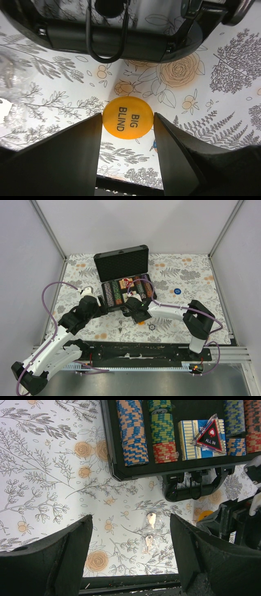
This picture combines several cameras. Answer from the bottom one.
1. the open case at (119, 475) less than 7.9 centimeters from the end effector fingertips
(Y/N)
N
